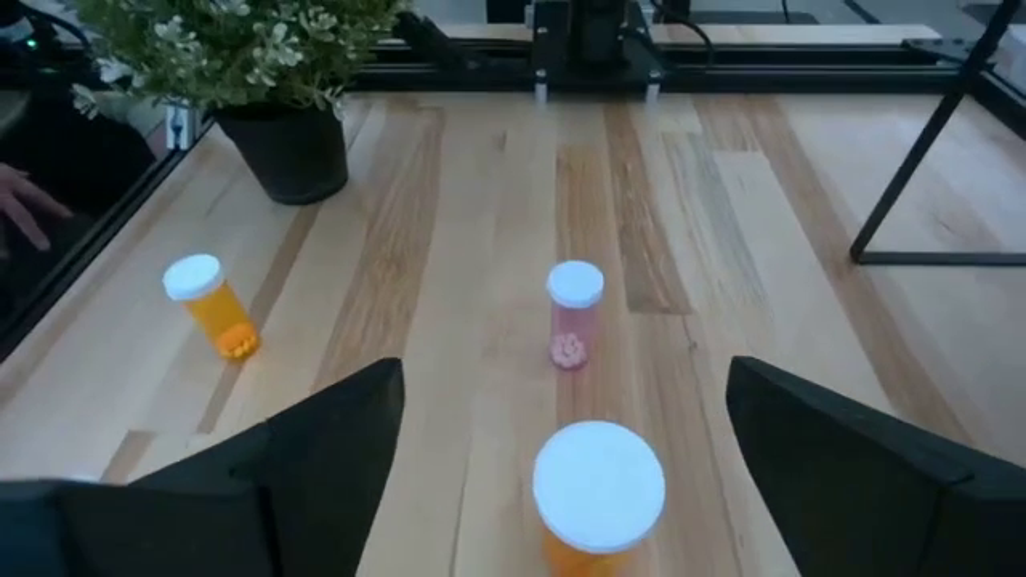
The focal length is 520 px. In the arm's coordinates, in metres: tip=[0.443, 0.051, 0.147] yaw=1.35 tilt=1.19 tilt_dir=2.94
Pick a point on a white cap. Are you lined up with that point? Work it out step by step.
White cap: pixel (600, 483)
Going straight down, the gripper lands at: (559, 545)
Offset right in the image ≈ 0.015 m
Offset up in the image ≈ 0.020 m
Image right, in the arm's axes = (cos(yaw), sin(yaw)) = (cos(1.35), sin(1.35)) = (0.219, 0.976)
Image up, in the arm's axes = (-sin(yaw), cos(yaw)) = (-0.976, 0.219)
Move = offset right × image right + offset up × image up = 0.015 × (0.219, 0.976) + 0.020 × (-0.976, 0.219) = (-0.016, 0.019) m
New position = tip + move = (0.443, 0.051) + (-0.016, 0.019) = (0.427, 0.070) m
Length of the move = √((-0.016)² + 0.019²) = 0.025 m
Lined up (within 0.02 m)? 0.025 ≥ 0.02, so no
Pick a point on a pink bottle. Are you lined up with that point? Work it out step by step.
Pink bottle: pixel (574, 282)
Going straight down, the gripper lands at: (559, 545)
Offset right in the image ≈ 0.014 m
Offset up in the image ≈ 0.121 m
Image right, in the arm's axes = (cos(yaw), sin(yaw)) = (cos(1.35), sin(1.35)) = (0.219, 0.976)
Image up, in the arm's axes = (-sin(yaw), cos(yaw)) = (-0.976, 0.219)
Move = offset right × image right + offset up × image up = 0.014 × (0.219, 0.976) + 0.121 × (-0.976, 0.219) = (-0.115, 0.040) m
New position = tip + move = (0.443, 0.051) + (-0.115, 0.040) = (0.328, 0.091) m
Length of the move = √((-0.115)² + 0.040²) = 0.122 m
Lined up (within 0.02 m)? 0.122 ≥ 0.02, so no
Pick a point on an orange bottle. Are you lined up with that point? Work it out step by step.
Orange bottle: pixel (197, 287)
Going straight down, the gripper lands at: (559, 545)
Offset right in the image ≈ -0.173 m
Offset up in the image ≈ 0.123 m
Image right, in the arm's axes = (cos(yaw), sin(yaw)) = (cos(1.35), sin(1.35)) = (0.219, 0.976)
Image up, in the arm's axes = (-sin(yaw), cos(yaw)) = (-0.976, 0.219)
Move = offset right × image right + offset up × image up = -0.173 × (0.219, 0.976) + 0.123 × (-0.976, 0.219) = (-0.158, -0.142) m
New position = tip + move = (0.443, 0.051) + (-0.158, -0.142) = (0.285, -0.091) m
Length of the move = √((-0.158)² + (-0.142)²) = 0.212 m
Lined up (within 0.02 m)? 0.212 ≥ 0.02, so no
